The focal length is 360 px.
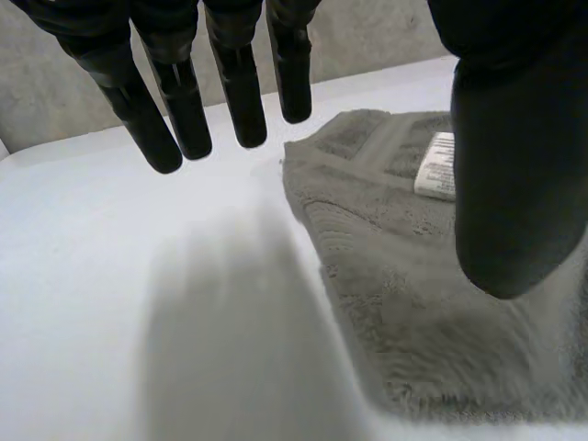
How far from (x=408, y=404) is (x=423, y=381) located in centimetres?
1.1

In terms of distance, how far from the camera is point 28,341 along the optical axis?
19.8cm

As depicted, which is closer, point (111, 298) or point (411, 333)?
point (411, 333)

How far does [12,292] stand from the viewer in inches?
9.52

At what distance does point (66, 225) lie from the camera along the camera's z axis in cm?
31.7

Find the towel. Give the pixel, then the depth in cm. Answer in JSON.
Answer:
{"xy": [413, 312], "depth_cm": 16.8}

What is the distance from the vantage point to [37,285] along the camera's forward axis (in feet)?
0.802

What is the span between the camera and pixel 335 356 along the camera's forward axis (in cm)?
16.0

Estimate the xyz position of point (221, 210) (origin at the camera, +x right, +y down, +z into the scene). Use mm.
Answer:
(-59, -10, 293)

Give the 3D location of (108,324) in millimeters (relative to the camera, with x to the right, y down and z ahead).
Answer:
(-104, 56, 200)

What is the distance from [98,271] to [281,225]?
0.427 feet

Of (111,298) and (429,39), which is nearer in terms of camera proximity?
(111,298)

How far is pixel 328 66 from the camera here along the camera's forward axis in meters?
0.695

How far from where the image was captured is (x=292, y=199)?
282 millimetres

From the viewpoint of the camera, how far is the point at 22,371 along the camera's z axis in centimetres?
18.1

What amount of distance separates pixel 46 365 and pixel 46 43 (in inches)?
23.93

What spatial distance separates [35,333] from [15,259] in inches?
4.38

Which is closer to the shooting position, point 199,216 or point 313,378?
point 313,378
